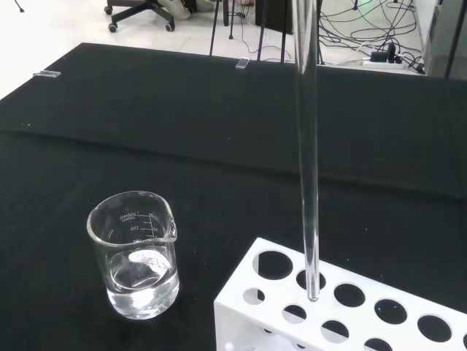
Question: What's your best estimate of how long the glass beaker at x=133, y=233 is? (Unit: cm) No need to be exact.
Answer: ~11 centimetres

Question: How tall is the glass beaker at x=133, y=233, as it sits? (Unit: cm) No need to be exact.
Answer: ~10 centimetres

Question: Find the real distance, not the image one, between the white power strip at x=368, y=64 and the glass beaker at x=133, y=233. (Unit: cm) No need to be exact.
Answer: ~243 centimetres

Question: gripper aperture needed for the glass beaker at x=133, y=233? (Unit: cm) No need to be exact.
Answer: ~6 centimetres

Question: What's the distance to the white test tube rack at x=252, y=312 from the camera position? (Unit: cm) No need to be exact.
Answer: ~30 centimetres

